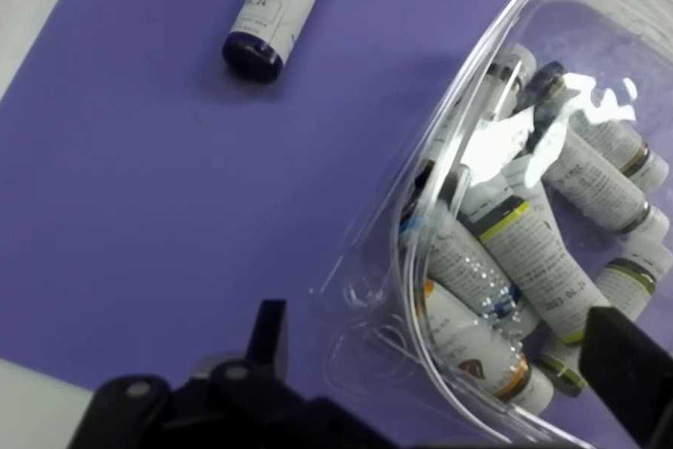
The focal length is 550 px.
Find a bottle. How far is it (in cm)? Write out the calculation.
Position in the image: (262, 37)
Edges: (239, 12), (297, 39)
Apparent span = √((297 − 239)² + (39 − 12)²) = 64 px
Real span ≈ 2.3 cm
Distance from the camera = focal length × real span / apparent span = 550 × 2.3 / 64 = 19.8 cm
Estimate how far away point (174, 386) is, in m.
0.210
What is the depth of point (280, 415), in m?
0.096
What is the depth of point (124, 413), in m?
0.101
